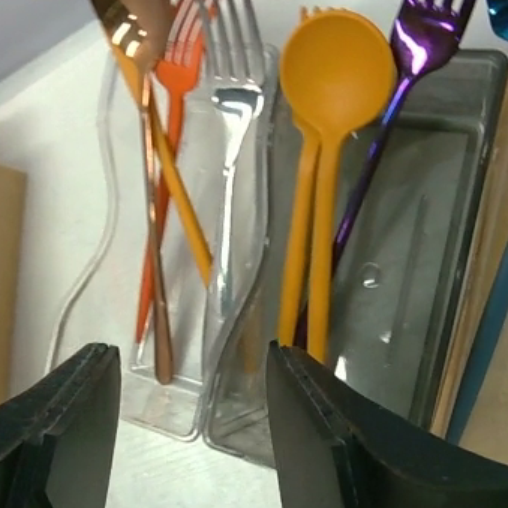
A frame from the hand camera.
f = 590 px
Q: To approach the purple fork at [427, 29] from the side away from the orange fork at [177, 71], do I come in from the right or left, in the camera view?
[A] left
[B] right
A: [B] right
Q: From the camera's view, does putting your hand on the right side of the purple fork at [427, 29] and pushing move the purple fork at [427, 29] toward the orange fork at [177, 71]?
[A] yes
[B] no
A: [A] yes
